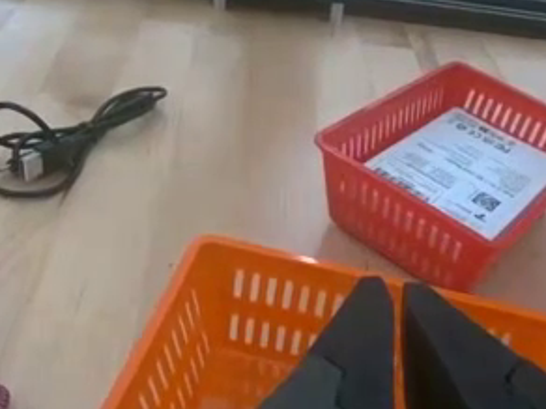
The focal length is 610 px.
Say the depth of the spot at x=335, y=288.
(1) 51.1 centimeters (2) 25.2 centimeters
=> (2)
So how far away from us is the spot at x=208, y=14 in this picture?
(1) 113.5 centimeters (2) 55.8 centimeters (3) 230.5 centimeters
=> (2)
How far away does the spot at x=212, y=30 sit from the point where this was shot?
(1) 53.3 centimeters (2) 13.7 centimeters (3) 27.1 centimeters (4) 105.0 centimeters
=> (1)
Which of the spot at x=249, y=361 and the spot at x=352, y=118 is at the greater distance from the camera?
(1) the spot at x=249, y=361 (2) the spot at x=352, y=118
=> (2)
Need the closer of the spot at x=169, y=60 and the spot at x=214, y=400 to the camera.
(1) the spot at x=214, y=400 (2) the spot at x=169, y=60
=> (1)
